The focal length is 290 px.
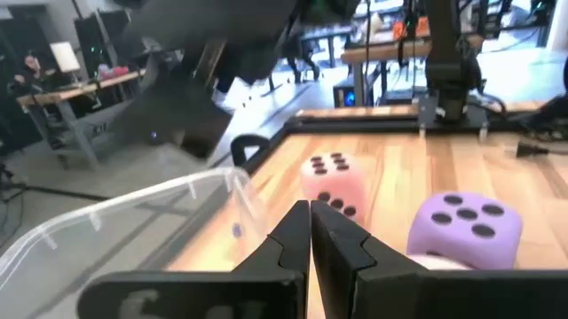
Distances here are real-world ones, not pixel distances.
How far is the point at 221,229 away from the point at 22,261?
24.6cm

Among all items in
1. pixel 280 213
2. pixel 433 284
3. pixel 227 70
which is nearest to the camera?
pixel 433 284

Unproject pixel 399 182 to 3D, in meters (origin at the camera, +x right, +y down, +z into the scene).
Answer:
(0.185, 0.034, 0.464)

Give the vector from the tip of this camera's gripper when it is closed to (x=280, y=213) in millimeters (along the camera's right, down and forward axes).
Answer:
(-18, 61, 337)

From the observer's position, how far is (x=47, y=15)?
3544mm

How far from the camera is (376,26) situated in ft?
6.954

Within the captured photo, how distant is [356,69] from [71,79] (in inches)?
114.64

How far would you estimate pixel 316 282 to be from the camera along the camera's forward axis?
1.053 feet

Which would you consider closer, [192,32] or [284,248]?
[284,248]

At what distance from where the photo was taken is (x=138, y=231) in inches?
10.74

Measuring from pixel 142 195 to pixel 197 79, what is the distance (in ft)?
0.450

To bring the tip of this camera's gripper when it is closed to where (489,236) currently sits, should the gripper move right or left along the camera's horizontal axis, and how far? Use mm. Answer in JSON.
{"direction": "right", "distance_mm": 159}

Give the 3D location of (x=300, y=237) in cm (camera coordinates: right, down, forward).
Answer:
(0.4, 1.9, 7.4)

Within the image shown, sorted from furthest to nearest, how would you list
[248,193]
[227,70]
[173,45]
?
[248,193], [227,70], [173,45]

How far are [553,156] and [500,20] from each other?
1830mm

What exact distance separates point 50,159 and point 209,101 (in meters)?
4.601

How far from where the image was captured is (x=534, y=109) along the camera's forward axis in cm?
53.3

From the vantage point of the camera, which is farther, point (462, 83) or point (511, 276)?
point (462, 83)

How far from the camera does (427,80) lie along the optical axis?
56.4 centimetres

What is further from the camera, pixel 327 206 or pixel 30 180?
pixel 30 180

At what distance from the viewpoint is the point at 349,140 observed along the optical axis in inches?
25.31

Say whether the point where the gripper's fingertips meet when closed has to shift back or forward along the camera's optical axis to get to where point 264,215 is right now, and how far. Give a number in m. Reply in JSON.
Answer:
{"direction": "forward", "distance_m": 0.095}

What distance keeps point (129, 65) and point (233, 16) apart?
420.7 cm

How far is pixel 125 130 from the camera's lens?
12.0 centimetres

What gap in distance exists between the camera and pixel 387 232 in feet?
1.219

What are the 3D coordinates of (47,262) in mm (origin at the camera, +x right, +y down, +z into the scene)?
(-201, 85, 239)

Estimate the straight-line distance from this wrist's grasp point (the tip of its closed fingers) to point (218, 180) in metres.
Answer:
0.175
